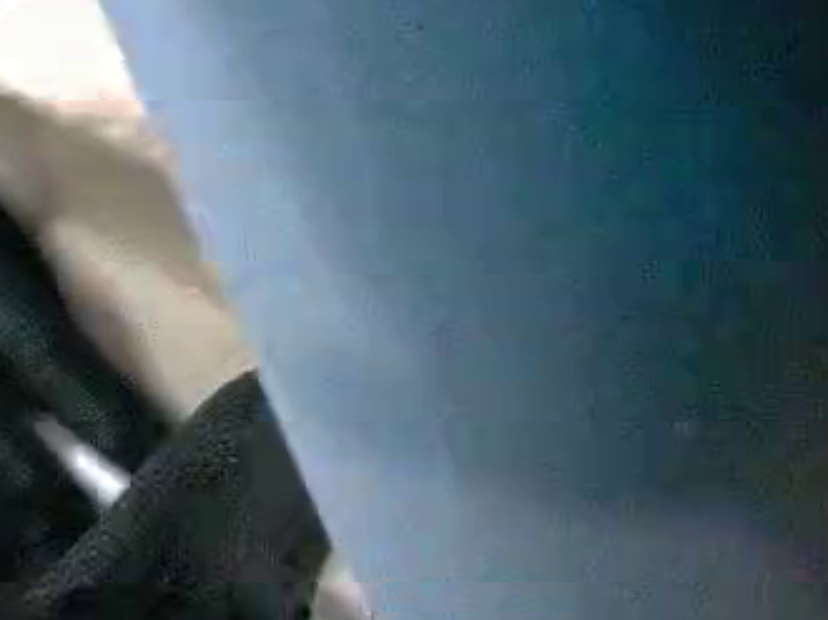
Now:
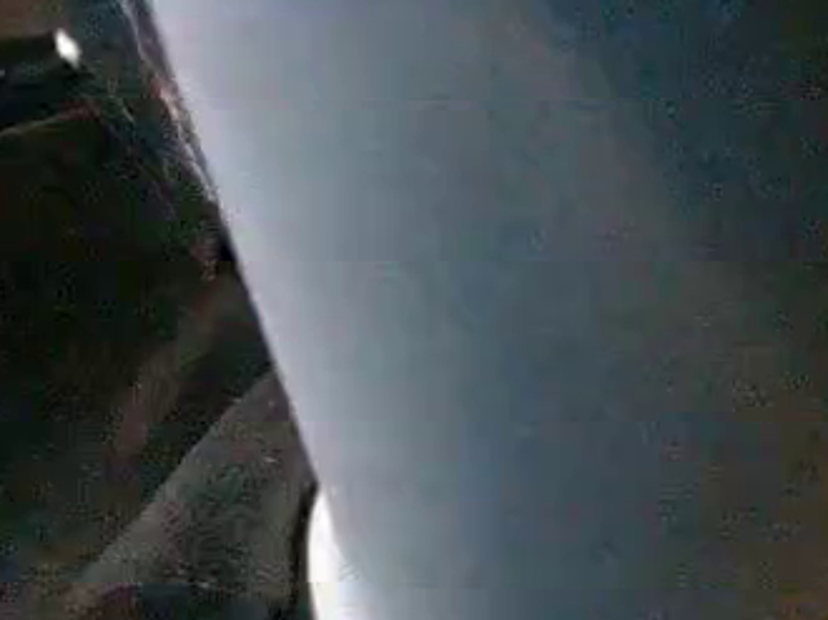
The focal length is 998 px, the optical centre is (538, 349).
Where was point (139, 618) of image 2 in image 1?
on the gripper
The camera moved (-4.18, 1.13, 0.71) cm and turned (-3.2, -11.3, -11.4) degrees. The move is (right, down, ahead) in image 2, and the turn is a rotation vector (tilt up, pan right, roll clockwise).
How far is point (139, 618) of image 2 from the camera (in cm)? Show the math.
In image 1: it moves with the camera, so can't triangulate
Depth ≈ 6.7 cm
